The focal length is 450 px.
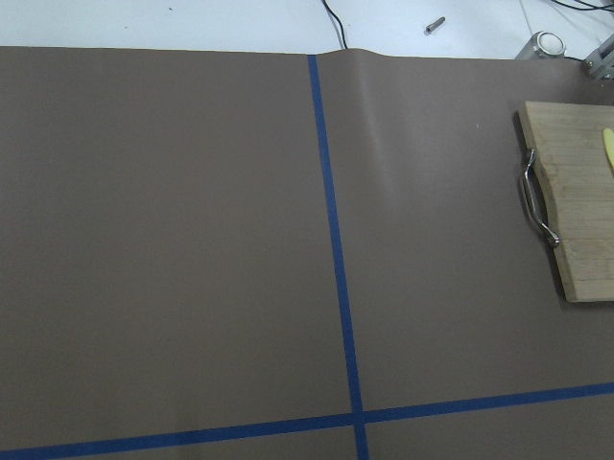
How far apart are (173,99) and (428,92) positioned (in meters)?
0.293

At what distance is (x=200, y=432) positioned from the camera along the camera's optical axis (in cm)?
37.4

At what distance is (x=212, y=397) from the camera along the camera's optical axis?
0.385 meters

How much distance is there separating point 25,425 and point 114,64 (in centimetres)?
35.7

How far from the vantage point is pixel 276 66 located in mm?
509

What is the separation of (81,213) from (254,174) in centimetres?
16.9

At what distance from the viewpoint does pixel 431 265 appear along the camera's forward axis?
45.7 centimetres

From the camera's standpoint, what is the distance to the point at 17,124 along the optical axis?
1.440 feet

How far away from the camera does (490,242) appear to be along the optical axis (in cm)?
47.6

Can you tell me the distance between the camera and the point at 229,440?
0.376 m

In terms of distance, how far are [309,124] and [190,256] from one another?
19.4 cm

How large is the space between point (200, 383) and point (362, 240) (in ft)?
0.673

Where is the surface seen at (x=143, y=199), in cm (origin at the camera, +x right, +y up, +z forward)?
(-15.9, 3.2, 43.3)

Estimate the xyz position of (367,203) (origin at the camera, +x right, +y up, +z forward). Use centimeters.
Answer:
(6.4, 3.1, 46.9)

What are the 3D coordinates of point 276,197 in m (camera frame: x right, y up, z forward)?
(-0.031, 0.036, 0.456)

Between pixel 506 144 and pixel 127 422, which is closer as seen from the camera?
pixel 127 422

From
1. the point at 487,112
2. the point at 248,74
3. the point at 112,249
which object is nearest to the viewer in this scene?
the point at 112,249

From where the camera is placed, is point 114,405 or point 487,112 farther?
point 487,112

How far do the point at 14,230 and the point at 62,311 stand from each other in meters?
0.090

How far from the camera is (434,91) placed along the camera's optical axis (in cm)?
53.2

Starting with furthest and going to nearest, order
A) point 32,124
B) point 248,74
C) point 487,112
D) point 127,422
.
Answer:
point 487,112
point 248,74
point 32,124
point 127,422

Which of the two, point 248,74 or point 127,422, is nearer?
point 127,422

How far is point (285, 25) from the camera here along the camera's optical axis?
66.6 centimetres
